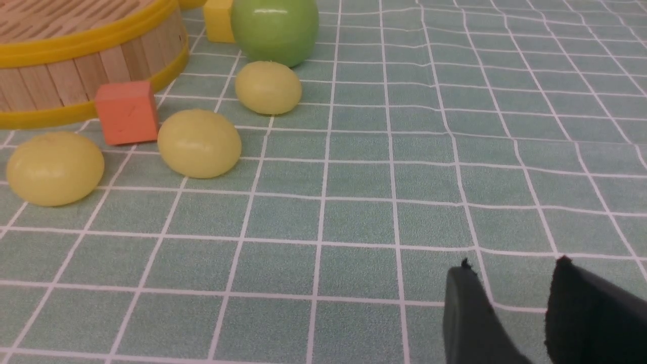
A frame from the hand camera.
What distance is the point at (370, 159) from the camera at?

Maybe 333 millimetres.

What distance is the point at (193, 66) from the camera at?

Maybe 469 millimetres.

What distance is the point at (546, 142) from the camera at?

Maybe 361 millimetres.

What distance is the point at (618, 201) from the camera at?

Maybe 310 millimetres.

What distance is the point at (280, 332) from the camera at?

Maybe 236 millimetres.

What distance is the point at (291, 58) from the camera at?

Maybe 440 millimetres.

